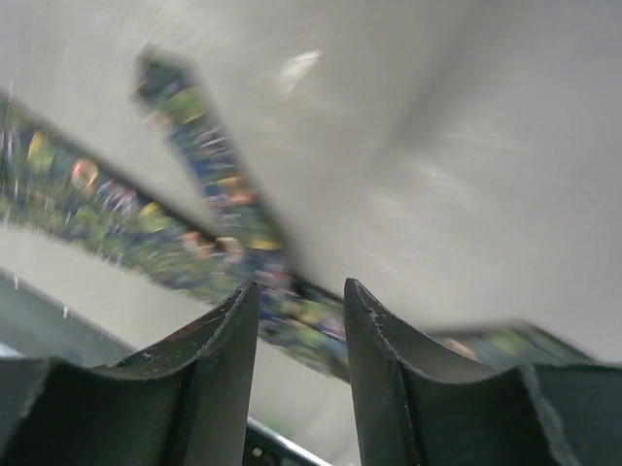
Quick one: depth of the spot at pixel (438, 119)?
7.4 inches
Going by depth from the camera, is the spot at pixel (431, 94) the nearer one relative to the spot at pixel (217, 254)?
Yep
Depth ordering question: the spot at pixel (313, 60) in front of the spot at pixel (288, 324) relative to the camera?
Yep
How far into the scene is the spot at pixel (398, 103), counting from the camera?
7.4 inches
